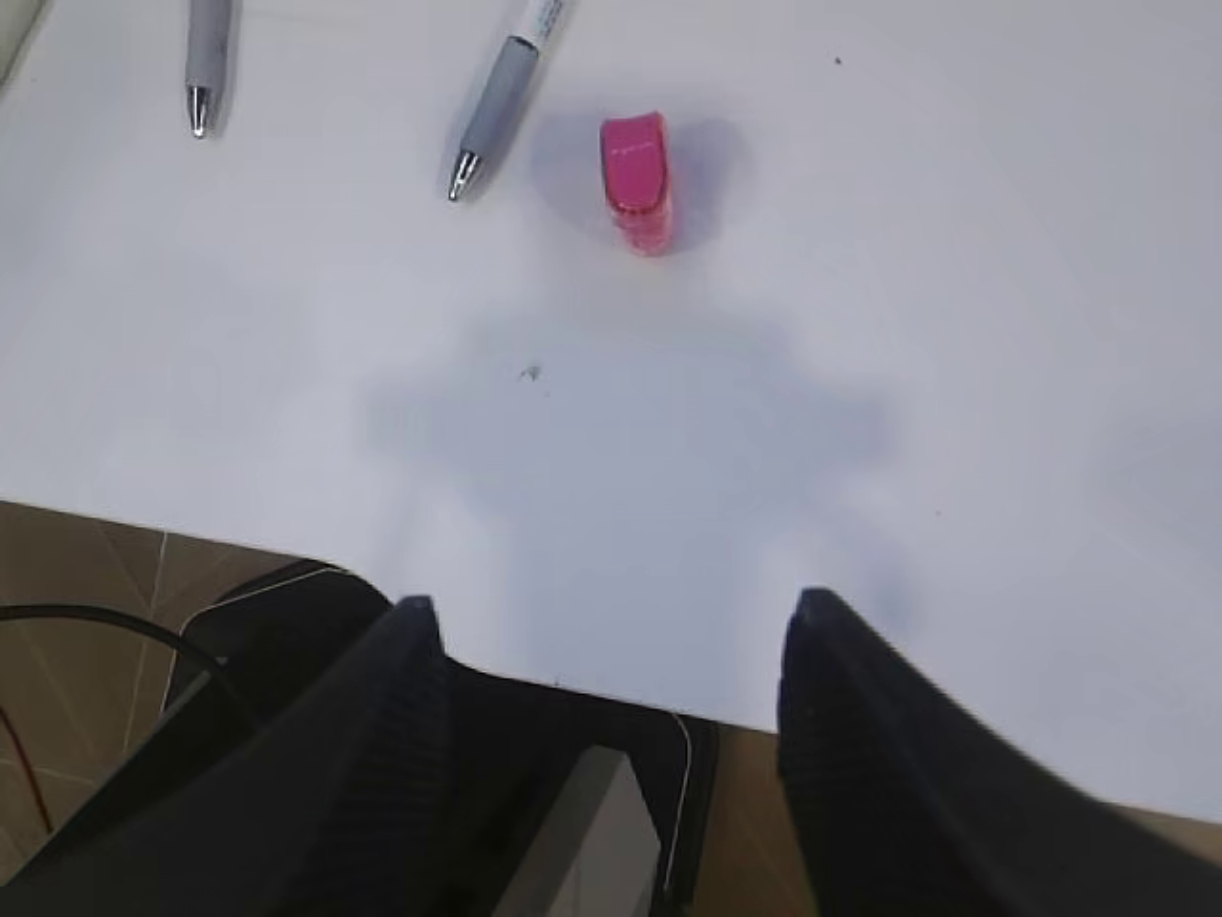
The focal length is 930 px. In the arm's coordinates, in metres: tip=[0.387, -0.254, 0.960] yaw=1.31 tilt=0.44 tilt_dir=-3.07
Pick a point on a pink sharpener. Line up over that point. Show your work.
Pink sharpener: at (636, 178)
Going straight down, the gripper lands at: (679, 496)
Gap right in the image ≈ -0.011 m
Gap up in the image ≈ 0.094 m
Image right, in the arm's axes = (cos(yaw), sin(yaw)) = (cos(1.31), sin(1.31)) = (0.258, 0.966)
Image up, in the arm's axes = (-sin(yaw), cos(yaw)) = (-0.966, 0.258)
Move = gap right · image right + gap up · image up = -0.011 · (0.258, 0.966) + 0.094 · (-0.966, 0.258) = (-0.094, 0.014) m
New position = tip + move = (0.387, -0.254) + (-0.094, 0.014) = (0.293, -0.240) m
Length of the move = √((-0.094)² + 0.014²) = 0.095 m
Already lined up (within 0.02 m)? 0.095 ≥ 0.02, so no
